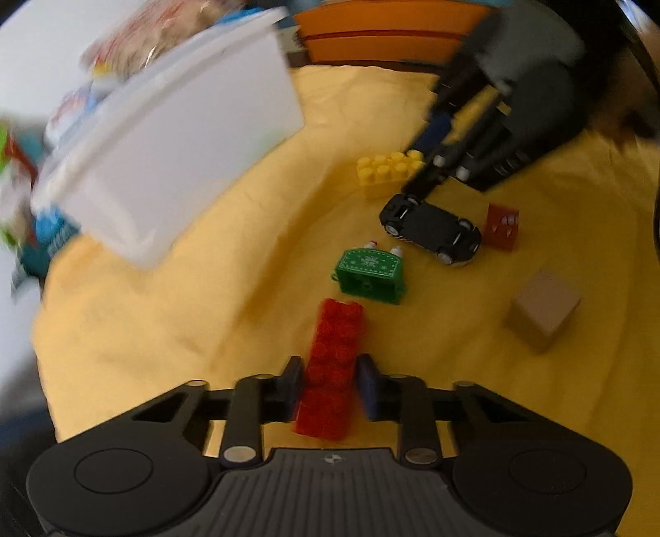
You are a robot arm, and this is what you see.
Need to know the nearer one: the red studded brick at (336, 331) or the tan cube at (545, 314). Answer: tan cube
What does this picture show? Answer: A black gripper holds a red toy brick over a yellow cloth scattered with small toys, while another black gripper reaches in near a toy car.
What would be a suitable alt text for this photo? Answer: Robot grippers among small toys on a yellow cloth.
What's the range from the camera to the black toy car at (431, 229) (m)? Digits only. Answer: 0.167
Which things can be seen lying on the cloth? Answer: Toy bricks, a black toy car, a green toy chest, a tan cube, a small red block and a white bin.
